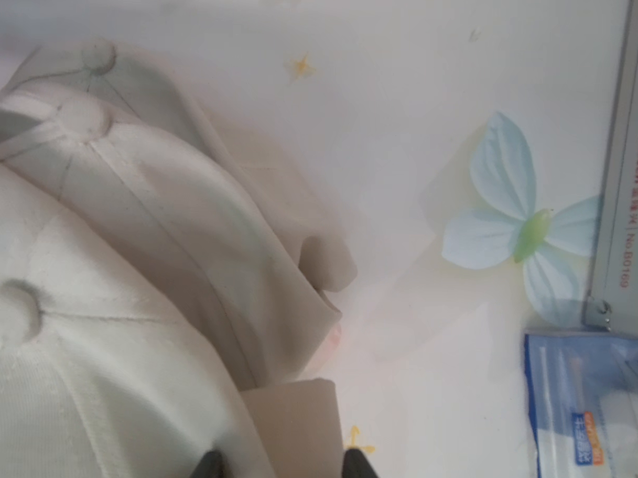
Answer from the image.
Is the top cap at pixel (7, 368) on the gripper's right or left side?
left
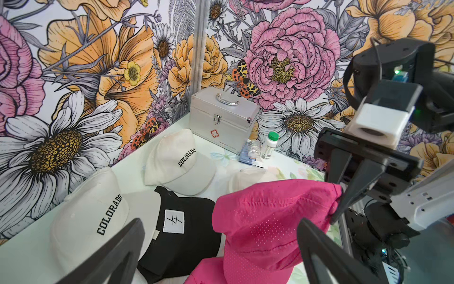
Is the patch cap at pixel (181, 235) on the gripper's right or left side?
left
